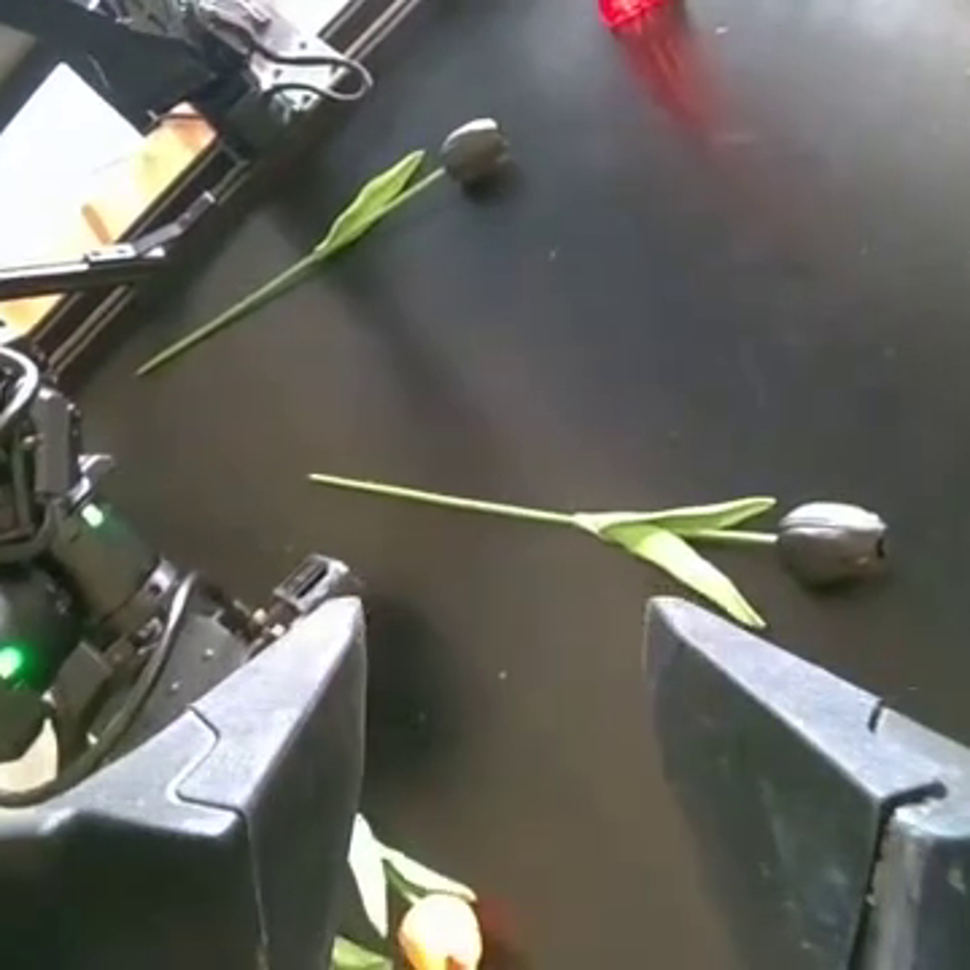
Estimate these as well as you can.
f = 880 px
From the camera's view, does the black tulip located at [831, 529] add to the count of things on the gripper's right side? yes
Counting pixel columns from the left edge, does the orange tulip located at [435, 925] sit in a higher-numbered column than the black tulip located at [831, 529]? no
